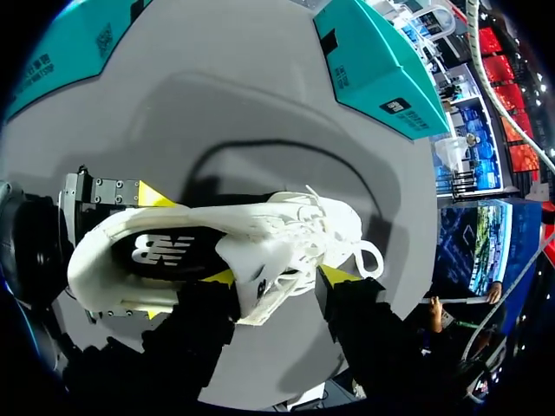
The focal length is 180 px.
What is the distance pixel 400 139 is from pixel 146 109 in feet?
1.81

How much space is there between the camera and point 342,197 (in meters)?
0.28

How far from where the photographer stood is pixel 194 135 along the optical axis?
184 millimetres

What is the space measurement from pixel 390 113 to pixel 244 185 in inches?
13.47

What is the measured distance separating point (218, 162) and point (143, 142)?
9.4 cm

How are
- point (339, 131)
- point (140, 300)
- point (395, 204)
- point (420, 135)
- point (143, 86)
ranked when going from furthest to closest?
point (420, 135) > point (395, 204) > point (339, 131) > point (143, 86) > point (140, 300)

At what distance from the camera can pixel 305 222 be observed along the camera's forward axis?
0.463ft

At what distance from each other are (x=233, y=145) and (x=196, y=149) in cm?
4.5

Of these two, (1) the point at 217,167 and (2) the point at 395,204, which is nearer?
(1) the point at 217,167

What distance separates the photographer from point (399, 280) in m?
0.38

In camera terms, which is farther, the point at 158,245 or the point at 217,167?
the point at 217,167

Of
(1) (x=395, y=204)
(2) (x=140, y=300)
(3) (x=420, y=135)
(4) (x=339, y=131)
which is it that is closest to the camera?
(2) (x=140, y=300)

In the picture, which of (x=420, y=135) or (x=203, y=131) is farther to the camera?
(x=420, y=135)

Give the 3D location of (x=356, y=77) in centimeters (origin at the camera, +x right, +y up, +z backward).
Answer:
(12.7, 20.6, -24.2)

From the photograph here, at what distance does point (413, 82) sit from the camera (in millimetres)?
193

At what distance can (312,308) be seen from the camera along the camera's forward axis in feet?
0.81

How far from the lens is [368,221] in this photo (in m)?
0.31

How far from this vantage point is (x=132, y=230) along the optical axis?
0.11m

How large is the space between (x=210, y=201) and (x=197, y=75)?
16.8cm

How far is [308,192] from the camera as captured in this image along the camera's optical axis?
0.818 ft

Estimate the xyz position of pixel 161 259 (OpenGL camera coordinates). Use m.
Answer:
(-0.103, -0.052, -0.129)

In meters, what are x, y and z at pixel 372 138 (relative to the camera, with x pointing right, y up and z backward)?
(0.191, 0.129, -0.338)

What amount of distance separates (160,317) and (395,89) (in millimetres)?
473
